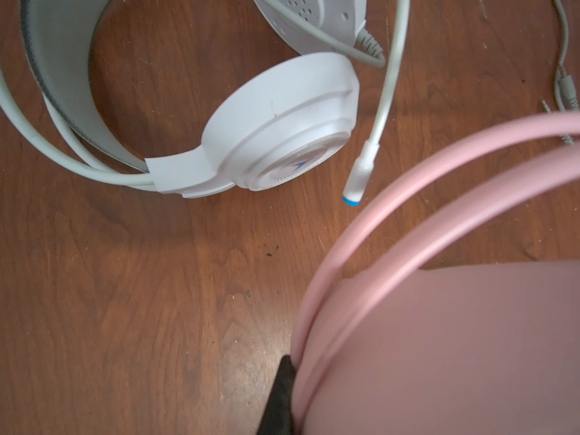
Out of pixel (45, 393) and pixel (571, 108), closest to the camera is pixel (45, 393).
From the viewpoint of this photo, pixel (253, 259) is two hundred two millimetres away.
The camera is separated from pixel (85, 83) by one hundred eighty millimetres.
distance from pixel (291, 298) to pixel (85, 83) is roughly two hundred ten millimetres
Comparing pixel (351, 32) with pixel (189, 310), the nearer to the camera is pixel (351, 32).
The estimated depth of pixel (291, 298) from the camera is two hundred four millimetres.
